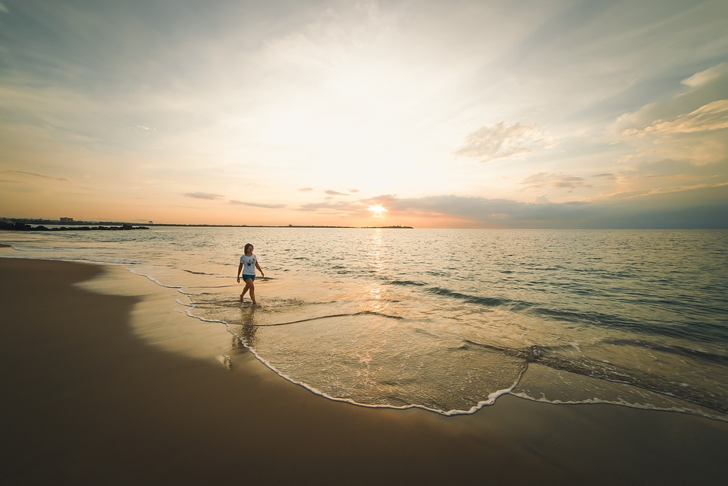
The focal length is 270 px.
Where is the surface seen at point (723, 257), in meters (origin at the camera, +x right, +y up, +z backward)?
(47.17, -1.94, -36.00)

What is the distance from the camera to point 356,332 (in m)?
9.06

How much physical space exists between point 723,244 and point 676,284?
255 ft

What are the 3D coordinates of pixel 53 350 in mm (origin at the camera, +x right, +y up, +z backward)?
(-7513, -2596, -6645)

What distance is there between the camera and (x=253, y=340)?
8047 millimetres

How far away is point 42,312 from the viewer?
381 inches

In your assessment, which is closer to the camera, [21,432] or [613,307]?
[21,432]

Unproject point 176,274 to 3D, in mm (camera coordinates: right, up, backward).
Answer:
(-13347, -2238, -19531)

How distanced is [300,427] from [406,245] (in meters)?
70.3

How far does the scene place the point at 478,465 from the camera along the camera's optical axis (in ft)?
12.3

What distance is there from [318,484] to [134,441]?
2697 millimetres

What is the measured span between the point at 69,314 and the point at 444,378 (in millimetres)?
12527

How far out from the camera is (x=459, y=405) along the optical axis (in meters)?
5.21

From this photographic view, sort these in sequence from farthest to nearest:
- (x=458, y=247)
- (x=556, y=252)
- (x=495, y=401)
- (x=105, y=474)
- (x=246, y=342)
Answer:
(x=458, y=247) → (x=556, y=252) → (x=246, y=342) → (x=495, y=401) → (x=105, y=474)

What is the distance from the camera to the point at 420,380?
19.9 ft

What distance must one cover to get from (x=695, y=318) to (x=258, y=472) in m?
17.9

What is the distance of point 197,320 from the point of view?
9.70 meters

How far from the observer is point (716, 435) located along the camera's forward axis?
468 cm

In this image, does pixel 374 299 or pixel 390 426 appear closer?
pixel 390 426

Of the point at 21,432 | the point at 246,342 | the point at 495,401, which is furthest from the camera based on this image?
the point at 246,342

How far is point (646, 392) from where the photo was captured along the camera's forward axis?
606cm

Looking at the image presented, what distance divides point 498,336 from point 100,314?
14.0 m
